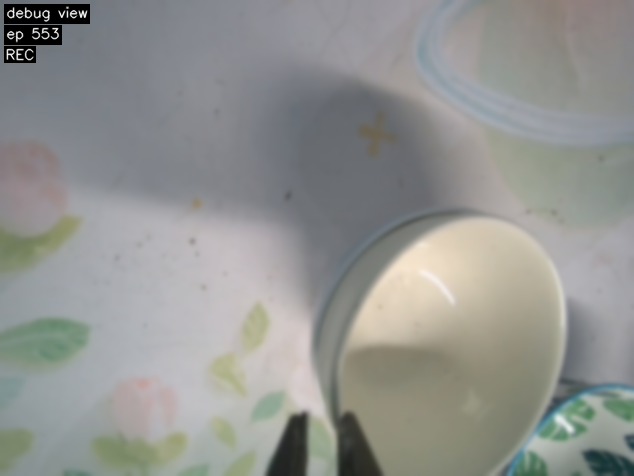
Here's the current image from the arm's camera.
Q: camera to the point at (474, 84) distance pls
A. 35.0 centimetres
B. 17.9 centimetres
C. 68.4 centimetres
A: B
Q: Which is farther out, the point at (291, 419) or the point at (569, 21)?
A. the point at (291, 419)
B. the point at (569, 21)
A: B
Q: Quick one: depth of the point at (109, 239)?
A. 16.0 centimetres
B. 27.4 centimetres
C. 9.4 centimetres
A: A
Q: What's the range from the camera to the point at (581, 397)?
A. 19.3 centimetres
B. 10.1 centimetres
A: A
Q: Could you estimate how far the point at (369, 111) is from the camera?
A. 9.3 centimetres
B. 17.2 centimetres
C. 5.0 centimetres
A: B
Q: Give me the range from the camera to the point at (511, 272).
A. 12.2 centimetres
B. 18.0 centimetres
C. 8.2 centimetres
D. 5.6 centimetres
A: A
